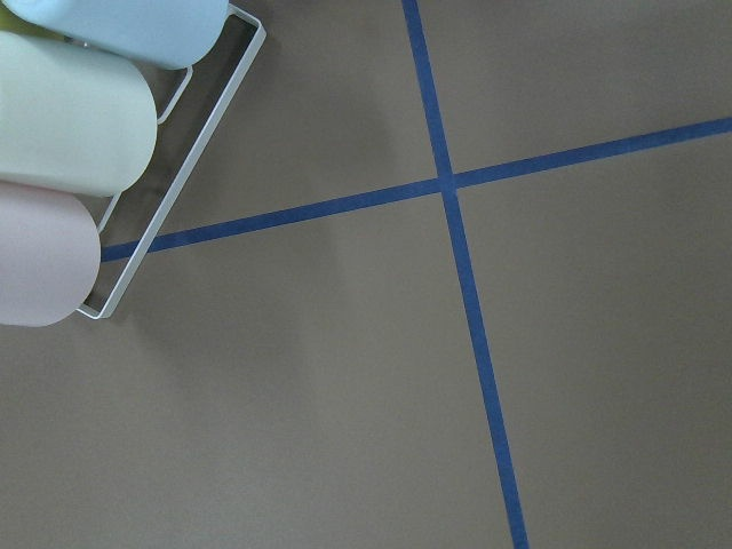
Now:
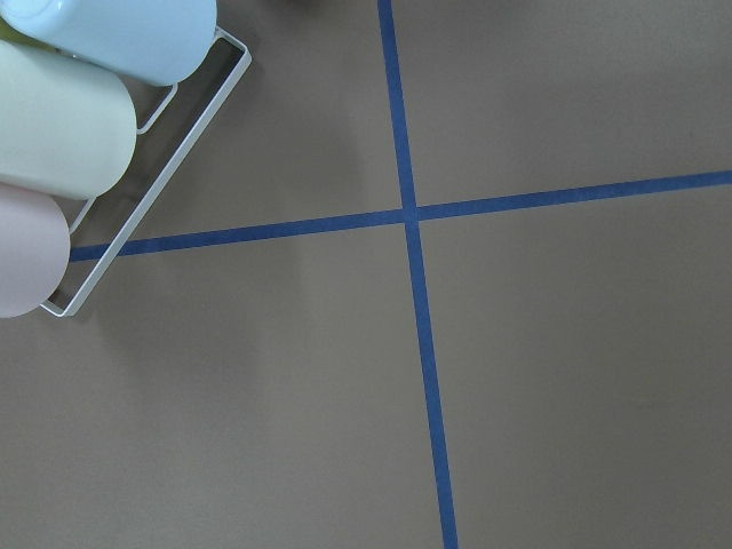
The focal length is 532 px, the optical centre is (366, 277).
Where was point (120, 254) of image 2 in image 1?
[150, 250]
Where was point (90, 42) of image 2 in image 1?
[100, 26]
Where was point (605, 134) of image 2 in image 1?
[651, 77]
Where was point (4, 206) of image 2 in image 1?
[29, 209]
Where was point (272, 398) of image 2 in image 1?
[319, 386]
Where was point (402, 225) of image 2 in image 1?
[439, 195]
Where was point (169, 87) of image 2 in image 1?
[184, 70]
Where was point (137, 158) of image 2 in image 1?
[160, 149]
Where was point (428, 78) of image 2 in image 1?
[454, 35]
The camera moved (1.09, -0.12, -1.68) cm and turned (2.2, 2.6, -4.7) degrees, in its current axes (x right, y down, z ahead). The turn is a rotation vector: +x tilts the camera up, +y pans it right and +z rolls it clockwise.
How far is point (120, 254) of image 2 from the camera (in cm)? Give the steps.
Match in image 1: (150, 250)
Lens distortion: small
With the camera's turn undone = (150, 250) rotated by (-2.2, -2.6, 4.7) degrees = (124, 251)
Shift in x = 124 − 120 = 4 px, too small to triangulate
Estimated depth ≈ 37.7 cm
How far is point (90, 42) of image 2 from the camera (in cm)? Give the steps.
Match in image 1: (100, 26)
Lens distortion: small
With the camera's turn undone = (100, 26) rotated by (-2.2, -2.6, 4.7) degrees = (95, 23)
Shift in y = 23 − 42 = -19 px
Pixels from centre = 23 − 277 = -254 px
Depth = (focal length × move down − pixels from centre × move ahead) ÷ shift = (532 × (-0.12) − (-254) × (-1.68)) ÷ (-19) = (-63.84 − 426.72) ÷ (-19) = -490.56 ÷ (-19) = 25.8 cm
